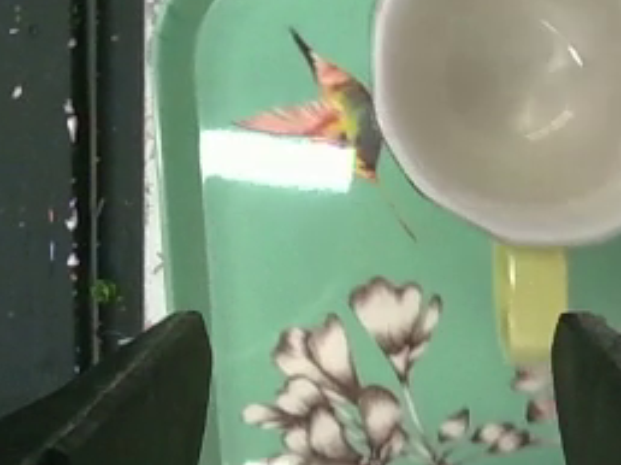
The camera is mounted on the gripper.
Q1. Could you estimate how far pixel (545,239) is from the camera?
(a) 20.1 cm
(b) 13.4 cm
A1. (a)

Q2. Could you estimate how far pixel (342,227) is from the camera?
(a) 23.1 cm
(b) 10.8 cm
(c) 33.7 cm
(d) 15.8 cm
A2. (c)

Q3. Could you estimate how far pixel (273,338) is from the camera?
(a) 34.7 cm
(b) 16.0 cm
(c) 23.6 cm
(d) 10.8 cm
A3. (a)

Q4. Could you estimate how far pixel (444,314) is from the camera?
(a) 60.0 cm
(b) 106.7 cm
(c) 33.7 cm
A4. (c)

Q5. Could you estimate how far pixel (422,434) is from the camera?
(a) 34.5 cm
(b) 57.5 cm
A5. (a)

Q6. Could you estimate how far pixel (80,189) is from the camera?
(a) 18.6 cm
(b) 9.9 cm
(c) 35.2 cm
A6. (c)

